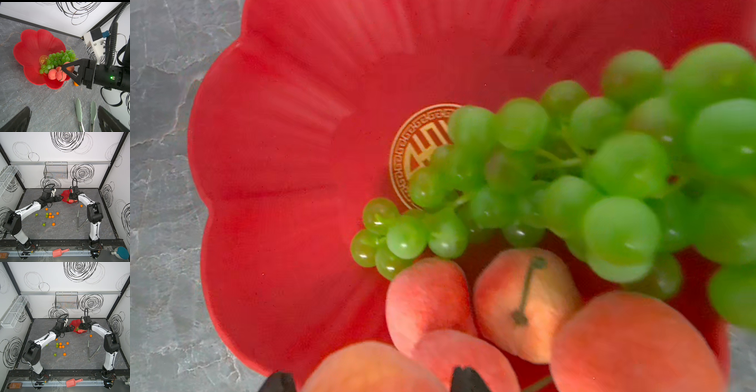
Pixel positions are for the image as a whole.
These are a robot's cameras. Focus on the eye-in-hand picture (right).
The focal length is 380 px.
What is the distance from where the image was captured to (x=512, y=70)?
203mm

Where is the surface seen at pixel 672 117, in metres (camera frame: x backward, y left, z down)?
(-0.122, -0.064, -0.022)

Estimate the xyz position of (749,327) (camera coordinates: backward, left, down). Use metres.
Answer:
(-0.127, -0.084, 0.034)

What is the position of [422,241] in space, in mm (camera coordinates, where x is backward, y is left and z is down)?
(-173, 11, 19)

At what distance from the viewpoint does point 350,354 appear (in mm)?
83

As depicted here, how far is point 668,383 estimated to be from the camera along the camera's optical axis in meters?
0.121

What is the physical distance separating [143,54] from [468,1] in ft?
0.817

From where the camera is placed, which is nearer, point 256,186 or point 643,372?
point 643,372

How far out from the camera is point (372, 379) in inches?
3.04

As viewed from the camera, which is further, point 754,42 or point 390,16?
point 390,16

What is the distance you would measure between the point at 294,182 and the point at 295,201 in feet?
0.035

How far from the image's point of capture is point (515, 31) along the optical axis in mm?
199

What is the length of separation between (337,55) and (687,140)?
0.547ft

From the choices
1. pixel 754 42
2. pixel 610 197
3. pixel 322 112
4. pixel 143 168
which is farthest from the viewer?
pixel 143 168

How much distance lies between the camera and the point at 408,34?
0.685ft

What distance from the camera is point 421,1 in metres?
0.201

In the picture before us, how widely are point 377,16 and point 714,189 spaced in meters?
0.165

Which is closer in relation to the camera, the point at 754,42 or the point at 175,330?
the point at 754,42

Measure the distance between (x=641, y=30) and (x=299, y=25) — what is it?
6.38 inches

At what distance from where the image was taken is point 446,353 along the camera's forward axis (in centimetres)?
13.9

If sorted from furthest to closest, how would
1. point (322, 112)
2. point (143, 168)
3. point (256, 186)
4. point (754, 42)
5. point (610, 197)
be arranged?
point (143, 168) > point (322, 112) > point (256, 186) > point (754, 42) > point (610, 197)

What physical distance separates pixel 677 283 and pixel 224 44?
0.278 m

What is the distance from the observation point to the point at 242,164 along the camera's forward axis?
7.44 inches
